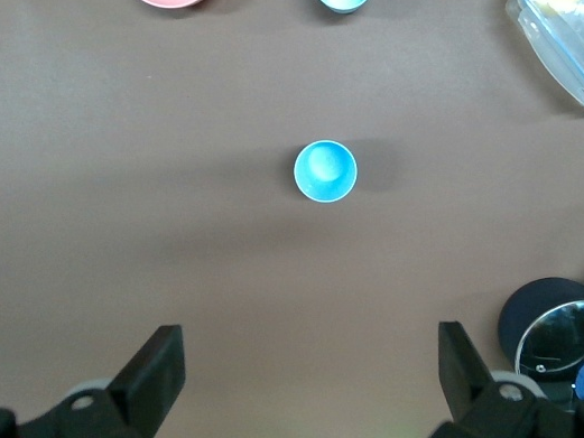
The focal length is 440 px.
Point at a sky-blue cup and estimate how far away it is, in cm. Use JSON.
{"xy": [324, 168], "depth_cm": 60.3}
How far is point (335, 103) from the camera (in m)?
0.59
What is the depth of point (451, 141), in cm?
60.0
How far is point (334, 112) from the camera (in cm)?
59.6
